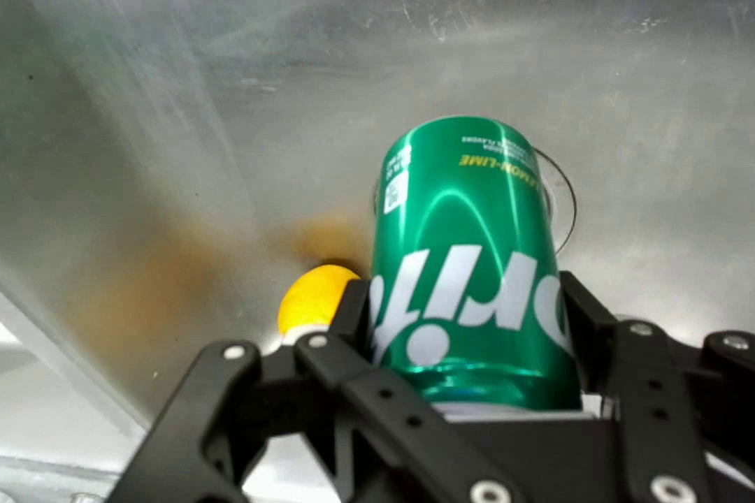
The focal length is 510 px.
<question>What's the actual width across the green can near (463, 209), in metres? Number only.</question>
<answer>0.049</answer>
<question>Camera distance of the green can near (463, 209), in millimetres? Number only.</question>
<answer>133</answer>
